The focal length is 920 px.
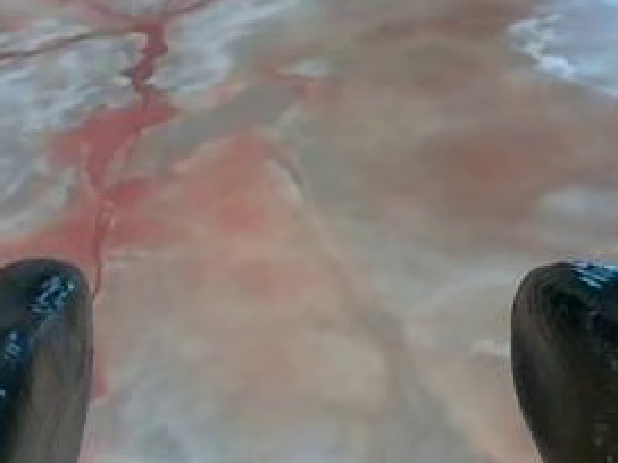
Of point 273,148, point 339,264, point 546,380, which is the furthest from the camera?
point 273,148

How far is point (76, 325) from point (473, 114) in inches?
11.26

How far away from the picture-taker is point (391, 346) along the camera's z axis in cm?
25.4

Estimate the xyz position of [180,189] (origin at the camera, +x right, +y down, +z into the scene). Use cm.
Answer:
(-4.7, -1.5, 33.5)

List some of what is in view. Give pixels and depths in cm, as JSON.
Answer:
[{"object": "marble worktop", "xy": [351, 116], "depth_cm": 37.0}]

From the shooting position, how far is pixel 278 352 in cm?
25.5

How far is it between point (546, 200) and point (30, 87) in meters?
0.247

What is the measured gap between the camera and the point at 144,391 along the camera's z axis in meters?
0.246

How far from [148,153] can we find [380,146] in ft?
0.290

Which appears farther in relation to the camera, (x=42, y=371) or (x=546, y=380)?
(x=546, y=380)

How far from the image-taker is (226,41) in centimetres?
45.1

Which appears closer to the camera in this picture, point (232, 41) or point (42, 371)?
point (42, 371)

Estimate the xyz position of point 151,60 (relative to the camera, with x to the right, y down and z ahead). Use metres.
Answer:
(-0.076, -0.081, 0.443)

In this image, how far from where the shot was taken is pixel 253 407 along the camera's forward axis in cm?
23.8

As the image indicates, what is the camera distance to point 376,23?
44.7 centimetres

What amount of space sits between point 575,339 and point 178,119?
31.1cm

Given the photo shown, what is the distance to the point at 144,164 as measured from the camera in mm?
355

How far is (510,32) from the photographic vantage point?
0.421 m
